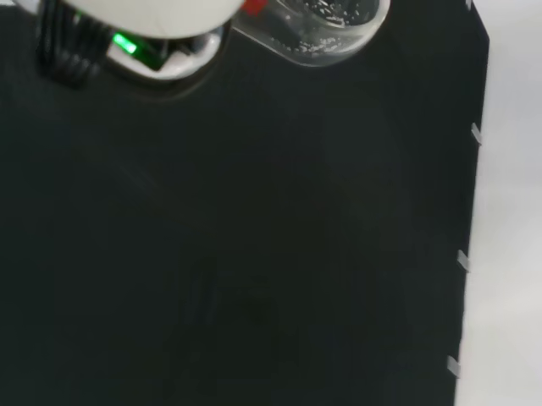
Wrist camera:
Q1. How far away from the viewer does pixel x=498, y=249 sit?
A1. About 0.816 m.

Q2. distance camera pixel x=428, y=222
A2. About 0.741 m.

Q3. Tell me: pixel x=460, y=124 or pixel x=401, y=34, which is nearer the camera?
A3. Pixel x=401, y=34.

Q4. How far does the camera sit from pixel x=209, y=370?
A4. About 0.399 m.

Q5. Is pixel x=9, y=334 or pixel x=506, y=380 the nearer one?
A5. Pixel x=9, y=334.

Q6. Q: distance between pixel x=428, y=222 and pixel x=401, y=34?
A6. About 0.270 m.

